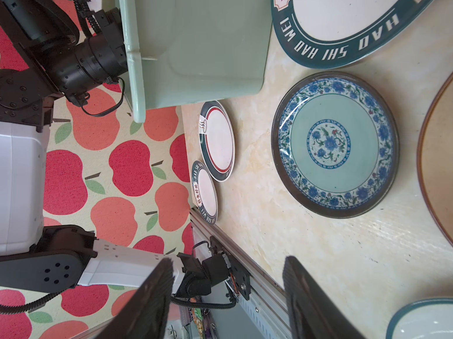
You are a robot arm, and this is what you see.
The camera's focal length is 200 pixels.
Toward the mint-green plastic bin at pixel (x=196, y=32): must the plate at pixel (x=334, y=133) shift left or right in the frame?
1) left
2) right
1

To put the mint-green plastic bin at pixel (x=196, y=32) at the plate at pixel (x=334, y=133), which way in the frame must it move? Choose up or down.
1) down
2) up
1

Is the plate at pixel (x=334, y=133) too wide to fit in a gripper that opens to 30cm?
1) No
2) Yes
1

